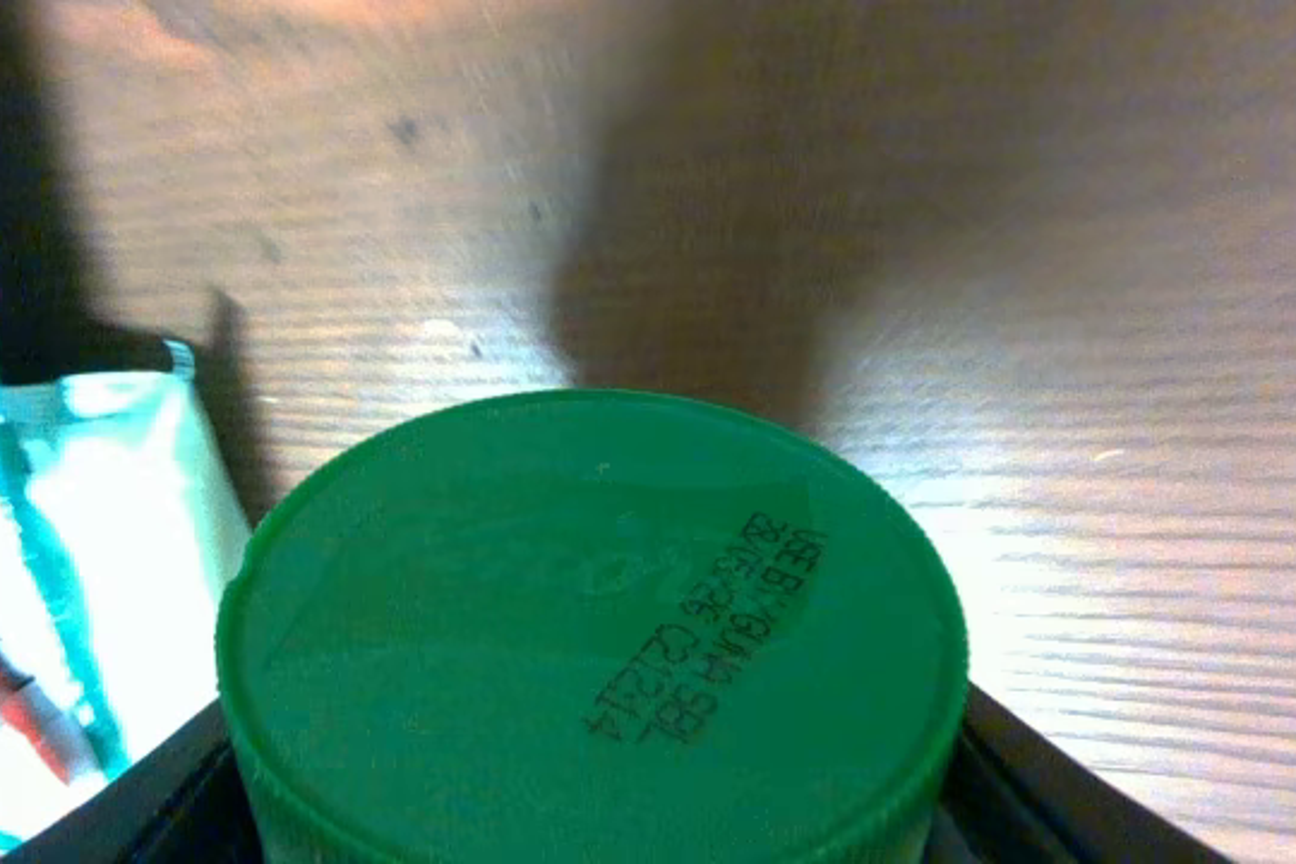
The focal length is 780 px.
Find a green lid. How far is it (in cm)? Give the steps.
Position in the image: (591, 644)
Edge pixels: (219, 626), (961, 626)
Size in pixels = 961 − 219 = 742 px
Physical size ≈ 6.5 cm
Depth = focal length × physical size / size in pixels = 780 × 6.5 / 742 = 6.8 cm
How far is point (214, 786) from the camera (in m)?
0.064
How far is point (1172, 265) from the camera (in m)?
0.115
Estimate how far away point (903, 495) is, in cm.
13.7
